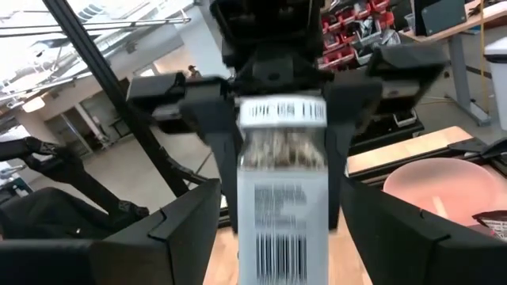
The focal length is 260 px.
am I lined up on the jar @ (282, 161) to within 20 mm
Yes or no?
yes
